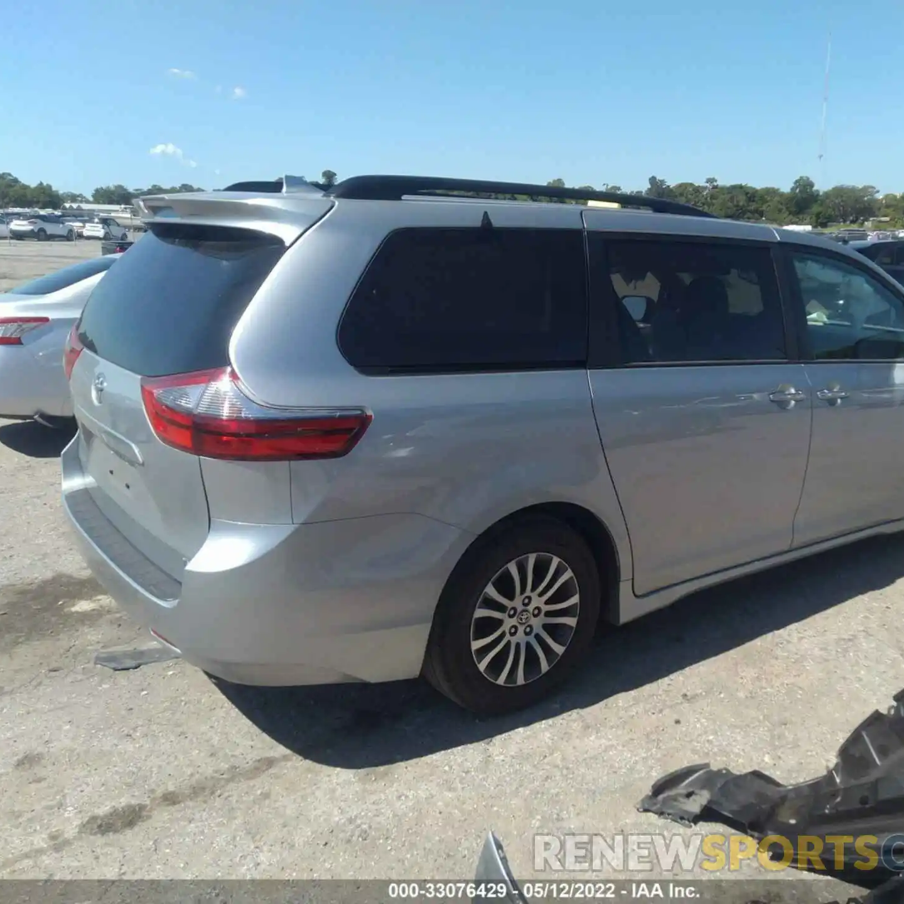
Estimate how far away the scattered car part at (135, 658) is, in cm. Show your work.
Endpoints: (94, 663), (175, 651)
Physical span ≈ 32.2 cm
Span in pixels = √((175 − 94)² + (663 − 651)²) = 82 px
Focal length ≈ 890 px
Distance from the camera = focal length × physical span ÷ span in pixels = 890 × 32.2 ÷ 82 = 349.5 cm
